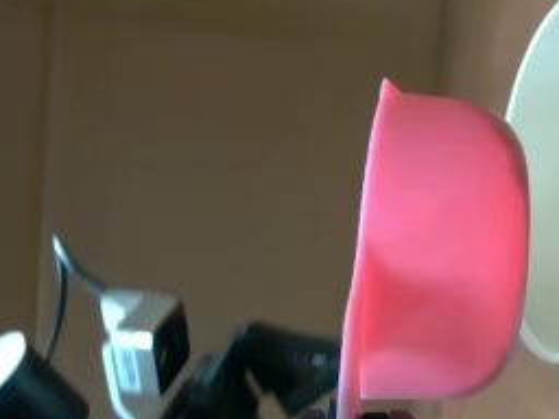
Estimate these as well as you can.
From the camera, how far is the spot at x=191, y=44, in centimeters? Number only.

110.1

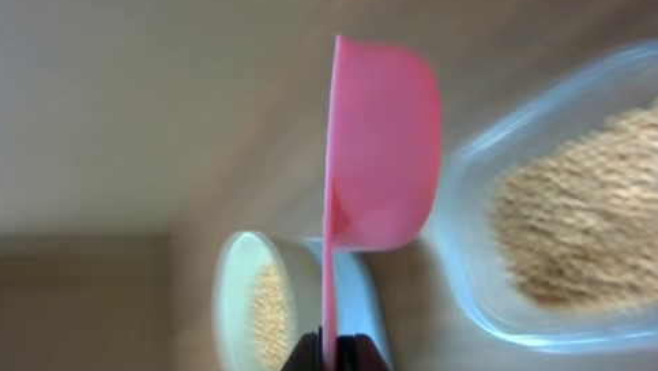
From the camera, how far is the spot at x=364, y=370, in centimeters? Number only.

7.3

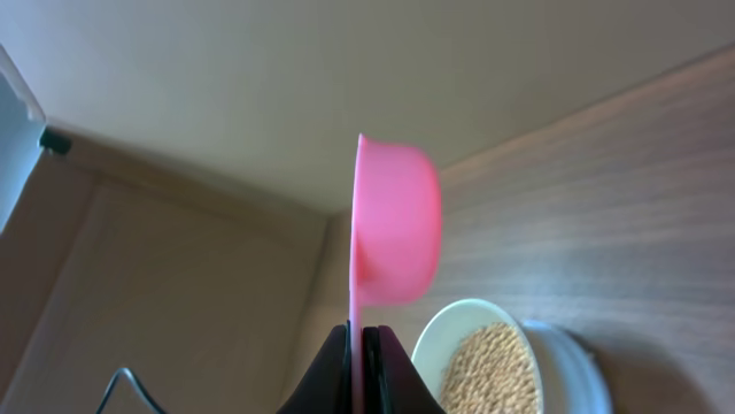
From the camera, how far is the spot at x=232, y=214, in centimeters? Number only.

102.4

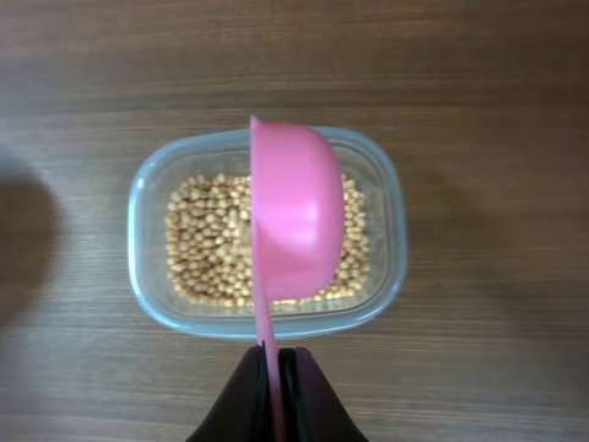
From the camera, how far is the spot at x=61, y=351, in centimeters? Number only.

29.0

